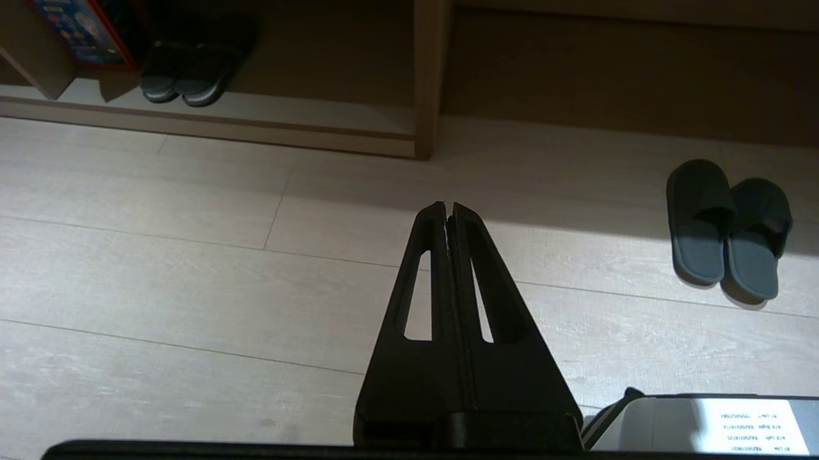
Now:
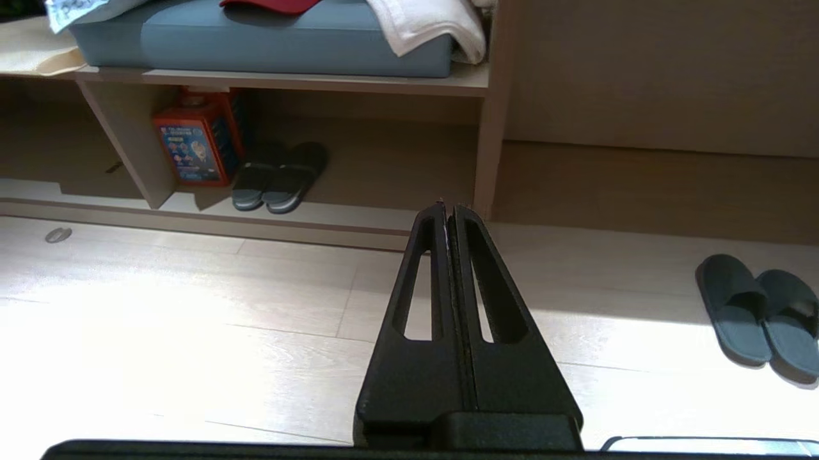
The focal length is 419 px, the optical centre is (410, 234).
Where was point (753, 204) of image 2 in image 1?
[754, 96]
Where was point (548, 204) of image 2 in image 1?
[515, 94]
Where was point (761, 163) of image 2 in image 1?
[779, 42]
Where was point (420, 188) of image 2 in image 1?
[363, 74]
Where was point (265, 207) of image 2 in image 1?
[180, 98]
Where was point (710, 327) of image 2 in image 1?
[668, 243]
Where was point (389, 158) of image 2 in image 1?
[332, 34]
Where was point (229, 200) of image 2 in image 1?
[138, 90]
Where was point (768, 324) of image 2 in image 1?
[730, 242]
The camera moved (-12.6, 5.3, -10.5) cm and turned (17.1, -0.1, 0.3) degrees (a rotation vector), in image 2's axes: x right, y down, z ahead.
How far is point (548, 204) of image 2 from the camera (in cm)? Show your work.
Match in image 1: (515, 94)
Lens distortion: small
Without the rotation = (515, 94) rotated by (-17.1, 0.1, -0.3) degrees = (510, 223)
Parallax in x = 510 - 548 = -38 px
Pixels from centre = 510 - 410 = 100 px
Depth = (focal length · move right - pixels from centre · move ahead) / parallax = (419 · (-12.6) - 100 · (-10.5)) / (-38) = (-5279.4 - (-1050)) / (-38) = -4229.4 / (-38) = 111.3 cm
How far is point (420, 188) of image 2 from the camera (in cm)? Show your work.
Match in image 1: (363, 74)
Lens distortion: small
Without the rotation = (363, 74) rotated by (-17.1, 0.1, -0.3) degrees = (366, 206)
Parallax in x = 366 - 420 = -54 px
Pixels from centre = 366 - 410 = -44 px
Depth = (focal length · move right - pixels from centre · move ahead) / parallax = (419 · (-12.6) - (-44) · (-10.5)) / (-54) = (-5279.4 - 462) / (-54) = -5741.4 / (-54) = 106.3 cm
